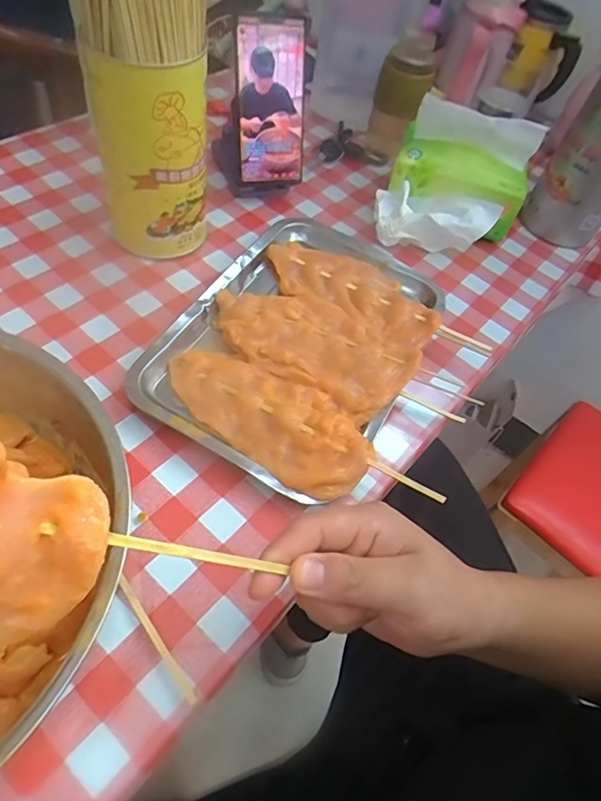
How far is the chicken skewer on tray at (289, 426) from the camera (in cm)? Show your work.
Edges: (169, 365), (445, 499)
True size across the line of sight ≈ 24.9 cm
Size in pixels = √((445 - 169)² + (499 - 365)²) = 307 px
Focal length ≈ 510 px
Distance from the camera = focal length · true size / size in pixels = 510 · 24.9 / 307 = 41.4 cm
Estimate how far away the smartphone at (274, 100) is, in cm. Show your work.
Edges: (271, 18), (267, 184)
True size across the line of sight ≈ 17.9 cm
Size in pixels = √((271 - 267)² + (184 - 18)²) = 166 px
Distance from the camera = focal length · true size / size in pixels = 510 · 17.9 / 166 = 55.0 cm
